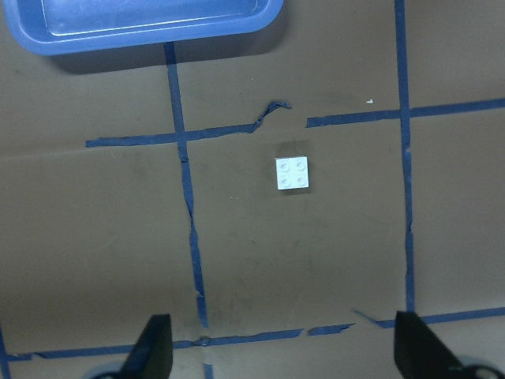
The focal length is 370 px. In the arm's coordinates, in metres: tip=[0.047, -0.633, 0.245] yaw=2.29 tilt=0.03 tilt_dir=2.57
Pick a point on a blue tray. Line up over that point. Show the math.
Blue tray: at (46, 27)
Where the gripper would land: (259, 219)
Offset right in the picture ≈ -0.213 m
Offset up in the picture ≈ 0.205 m
Picture right, in the arm's axes = (cos(yaw), sin(yaw)) = (cos(2.29), sin(2.29)) = (-0.659, 0.752)
Picture up, in the arm's axes = (-sin(yaw), cos(yaw)) = (-0.752, -0.659)
Move = offset right × picture right + offset up × picture up = -0.213 × (-0.659, 0.752) + 0.205 × (-0.752, -0.659) = (-0.014, -0.295) m
Target = tip + move = (0.047, -0.633) + (-0.014, -0.295) = (0.033, -0.928) m
Distance to move = √((-0.014)² + (-0.295)²) = 0.295 m
Lined up before the move (within 0.02 m)? 0.295 ≥ 0.02, so no
